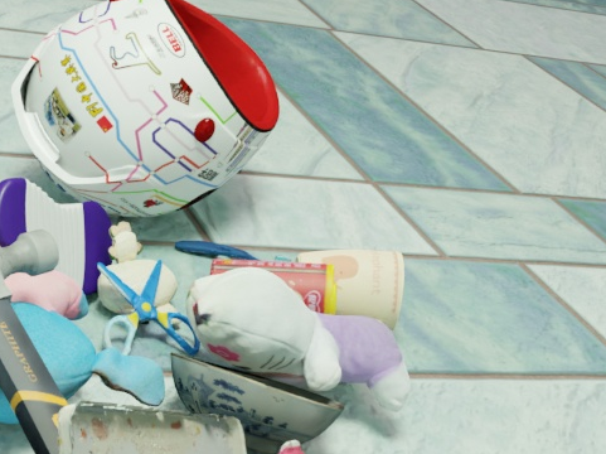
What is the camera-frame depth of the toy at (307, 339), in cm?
102.0
